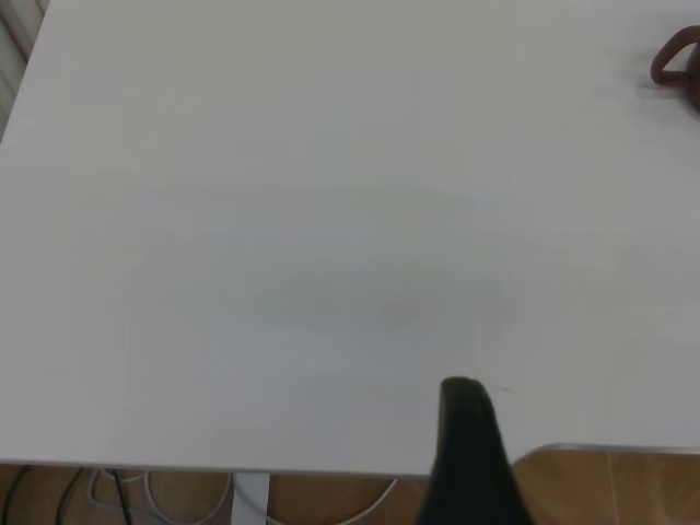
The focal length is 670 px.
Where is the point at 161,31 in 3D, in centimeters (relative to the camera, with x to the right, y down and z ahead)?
(-17.5, -21.5, 60.5)

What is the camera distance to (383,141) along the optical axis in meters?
0.552

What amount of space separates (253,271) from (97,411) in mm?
142

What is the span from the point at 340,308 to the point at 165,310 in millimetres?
126

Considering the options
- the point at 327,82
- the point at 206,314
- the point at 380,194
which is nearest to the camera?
the point at 206,314

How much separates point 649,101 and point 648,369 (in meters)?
0.241

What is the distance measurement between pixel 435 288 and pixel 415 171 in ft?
0.346

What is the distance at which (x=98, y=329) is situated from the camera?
1.568 feet

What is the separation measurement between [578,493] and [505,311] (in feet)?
2.475

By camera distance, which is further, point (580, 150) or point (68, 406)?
point (580, 150)

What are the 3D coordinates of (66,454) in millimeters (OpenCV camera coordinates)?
(-189, 120, 440)

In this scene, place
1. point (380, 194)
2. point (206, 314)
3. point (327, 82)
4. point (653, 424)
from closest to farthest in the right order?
point (653, 424) < point (206, 314) < point (380, 194) < point (327, 82)

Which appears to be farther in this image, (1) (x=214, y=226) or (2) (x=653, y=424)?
(1) (x=214, y=226)

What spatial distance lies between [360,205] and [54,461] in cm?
27.9

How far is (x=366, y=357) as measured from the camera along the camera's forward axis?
0.468 meters

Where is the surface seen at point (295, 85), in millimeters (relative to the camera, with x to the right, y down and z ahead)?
(-53, -159, 578)

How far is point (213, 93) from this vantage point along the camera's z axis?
0.573 meters

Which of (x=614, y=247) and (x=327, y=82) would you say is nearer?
(x=614, y=247)

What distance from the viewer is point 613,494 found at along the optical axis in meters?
1.109

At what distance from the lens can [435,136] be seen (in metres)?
0.554

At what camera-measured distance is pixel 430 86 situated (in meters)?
0.577

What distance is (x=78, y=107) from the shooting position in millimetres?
567

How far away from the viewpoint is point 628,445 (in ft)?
1.422
